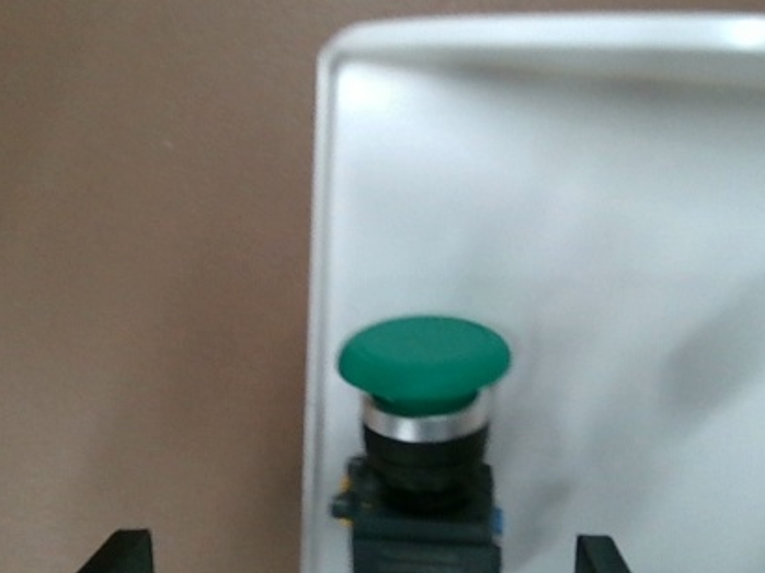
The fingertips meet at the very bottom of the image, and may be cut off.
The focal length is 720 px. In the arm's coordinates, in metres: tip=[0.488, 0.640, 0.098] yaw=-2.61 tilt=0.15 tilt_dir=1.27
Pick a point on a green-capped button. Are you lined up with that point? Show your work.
Green-capped button: pixel (423, 363)
Spot straight below the gripper: (383, 509)
Error right in the picture ≈ 0.011 m
Error up in the picture ≈ 0.038 m
Picture right, in the arm's axes = (cos(yaw), sin(yaw)) = (cos(-2.61), sin(-2.61)) = (-0.862, -0.507)
Picture up, in the arm's axes = (-sin(yaw), cos(yaw)) = (0.507, -0.862)
Move = error right × picture right + error up × picture up = 0.011 × (-0.862, -0.507) + 0.038 × (0.507, -0.862) = (0.010, -0.038) m
New position = tip + move = (0.488, 0.640) + (0.010, -0.038) = (0.498, 0.602) m
Length of the move = √(0.010² + (-0.038)²) = 0.039 m
Lined up (within 0.02 m)? 0.039 ≥ 0.02, so no
